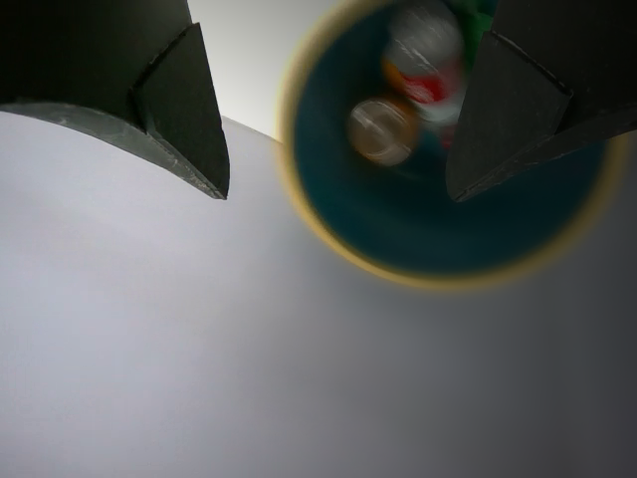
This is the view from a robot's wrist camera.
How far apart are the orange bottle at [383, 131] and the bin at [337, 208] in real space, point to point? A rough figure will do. About 4 inches, straight-line.
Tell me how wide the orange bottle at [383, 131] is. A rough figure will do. I'd put it at 3 inches.
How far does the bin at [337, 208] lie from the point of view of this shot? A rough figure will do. Close to 15 inches.
